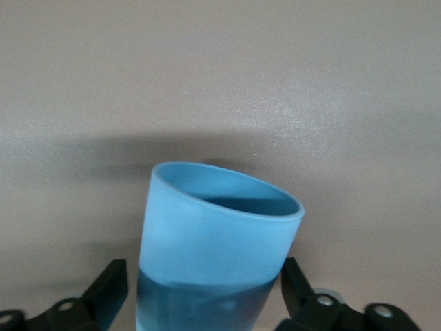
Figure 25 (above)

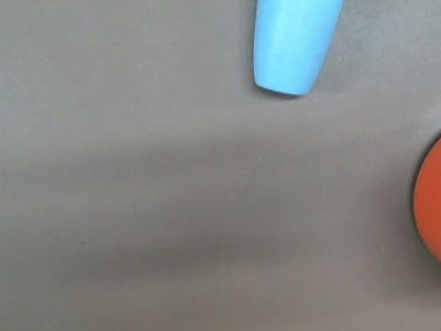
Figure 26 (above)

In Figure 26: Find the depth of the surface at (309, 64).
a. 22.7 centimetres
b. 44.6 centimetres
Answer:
b
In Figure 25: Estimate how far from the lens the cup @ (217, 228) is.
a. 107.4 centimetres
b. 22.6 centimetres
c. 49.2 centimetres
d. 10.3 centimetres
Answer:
d
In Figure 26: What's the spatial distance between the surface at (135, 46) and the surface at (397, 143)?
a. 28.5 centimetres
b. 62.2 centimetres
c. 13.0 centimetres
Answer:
a
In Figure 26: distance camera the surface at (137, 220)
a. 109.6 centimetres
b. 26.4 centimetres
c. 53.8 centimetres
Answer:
c
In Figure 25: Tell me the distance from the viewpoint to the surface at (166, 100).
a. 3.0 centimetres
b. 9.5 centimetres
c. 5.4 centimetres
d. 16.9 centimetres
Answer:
d
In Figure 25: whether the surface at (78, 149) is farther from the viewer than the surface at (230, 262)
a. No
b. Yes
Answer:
b
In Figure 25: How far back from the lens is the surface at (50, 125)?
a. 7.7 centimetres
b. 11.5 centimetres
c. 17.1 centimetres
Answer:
c
